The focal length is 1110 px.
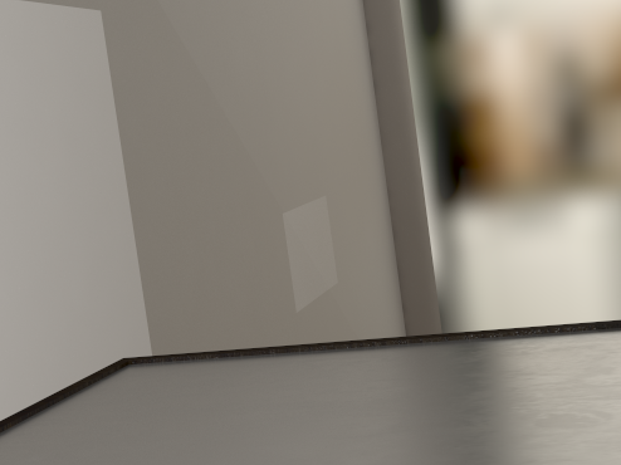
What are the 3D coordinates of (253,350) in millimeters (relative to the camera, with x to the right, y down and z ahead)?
(-57, 117, 1119)

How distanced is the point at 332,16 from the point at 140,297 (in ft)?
6.42

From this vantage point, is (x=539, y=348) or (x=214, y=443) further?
(x=539, y=348)

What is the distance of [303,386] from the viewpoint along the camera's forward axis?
95 centimetres

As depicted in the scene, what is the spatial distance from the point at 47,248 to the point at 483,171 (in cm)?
268

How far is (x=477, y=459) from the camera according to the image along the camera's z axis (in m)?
0.69

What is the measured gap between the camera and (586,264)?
4346 millimetres

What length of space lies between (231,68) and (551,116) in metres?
1.75

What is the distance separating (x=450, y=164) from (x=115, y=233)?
240 cm

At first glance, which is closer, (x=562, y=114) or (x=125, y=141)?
(x=125, y=141)

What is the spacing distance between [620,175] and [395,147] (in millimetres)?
899

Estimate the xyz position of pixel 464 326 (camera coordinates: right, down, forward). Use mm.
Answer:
(624, 378, 4519)

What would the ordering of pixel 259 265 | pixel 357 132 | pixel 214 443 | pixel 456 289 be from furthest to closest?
1. pixel 456 289
2. pixel 357 132
3. pixel 259 265
4. pixel 214 443

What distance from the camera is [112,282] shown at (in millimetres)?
2248

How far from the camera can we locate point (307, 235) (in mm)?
3488

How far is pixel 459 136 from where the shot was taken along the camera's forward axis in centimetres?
443

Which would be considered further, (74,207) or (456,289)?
(456,289)

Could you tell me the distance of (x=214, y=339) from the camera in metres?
2.71

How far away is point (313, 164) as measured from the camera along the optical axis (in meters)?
3.63

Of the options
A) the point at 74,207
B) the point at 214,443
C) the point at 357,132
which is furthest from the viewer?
the point at 357,132

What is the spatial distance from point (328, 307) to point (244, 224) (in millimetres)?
740

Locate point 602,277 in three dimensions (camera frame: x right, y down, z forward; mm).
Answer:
(1142, 174, 4337)

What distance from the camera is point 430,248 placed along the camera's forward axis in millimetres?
4543
